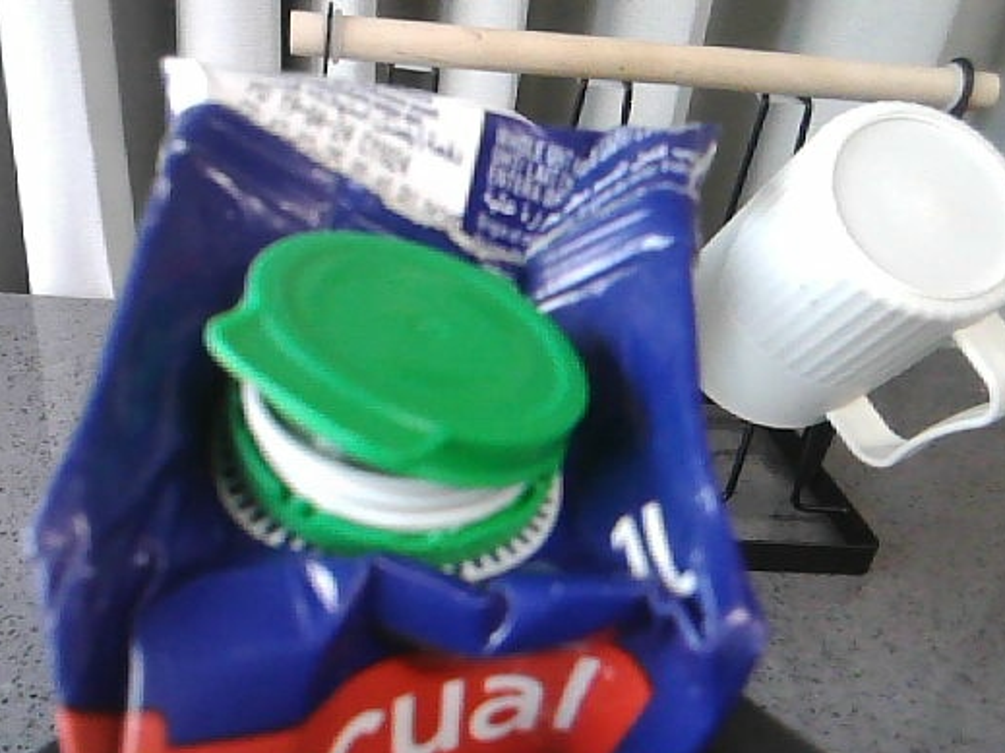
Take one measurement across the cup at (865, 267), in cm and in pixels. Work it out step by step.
True size ≈ 12.3 cm
Edges: (863, 107), (868, 463)
Apparent size = √((868 - 863)² + (463 - 107)²) = 356 px
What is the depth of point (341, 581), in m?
0.065
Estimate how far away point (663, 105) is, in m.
0.408
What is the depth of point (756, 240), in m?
0.304
